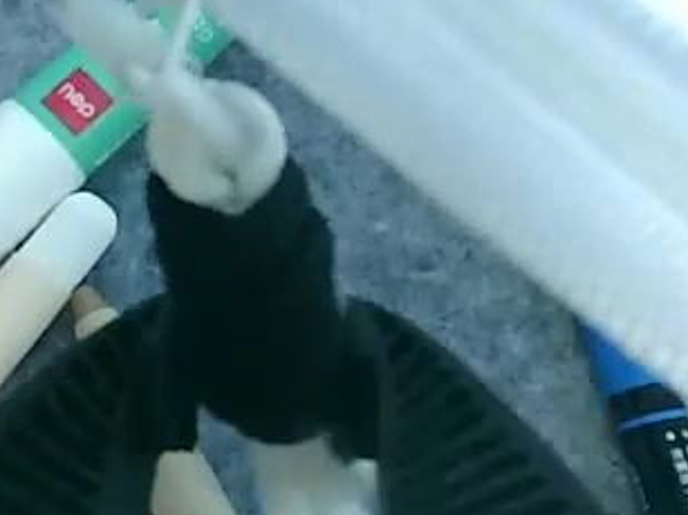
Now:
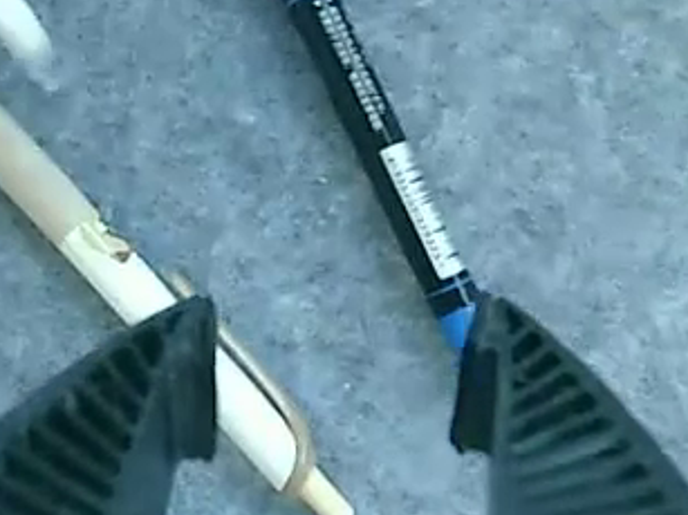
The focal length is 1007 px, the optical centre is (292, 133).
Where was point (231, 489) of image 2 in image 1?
out of view
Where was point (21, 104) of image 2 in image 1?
[236, 474]
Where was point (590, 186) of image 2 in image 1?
out of view
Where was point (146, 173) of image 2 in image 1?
out of view
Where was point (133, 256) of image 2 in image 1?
out of view
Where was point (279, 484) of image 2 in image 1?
out of view
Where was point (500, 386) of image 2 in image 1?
on the gripper
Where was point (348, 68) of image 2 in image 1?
out of view
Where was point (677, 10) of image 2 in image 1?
out of view
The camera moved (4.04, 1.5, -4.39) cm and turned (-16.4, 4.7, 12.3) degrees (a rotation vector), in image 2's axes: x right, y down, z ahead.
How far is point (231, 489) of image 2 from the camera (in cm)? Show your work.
Same point in image 1: out of view, so can't triangulate
Depth ≈ 19.5 cm
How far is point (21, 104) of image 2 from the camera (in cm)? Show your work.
Same point in image 1: (236, 474)
Lens distortion: small
With the camera's turn undone = (236, 474) rotated by (16.4, -4.7, -12.3) degrees = (198, 189)
Parallax in x = 198 - 21 = 177 px
Pixels from centre = 198 - 292 = -94 px
Depth = (focal length · move right - pixels from centre · move ahead) / parallax = (1007 · 4.04 - (-94) · (-4.39)) / 177 = (4068.28 - 412.66) / 177 = 3655.62 / 177 = 20.7 cm
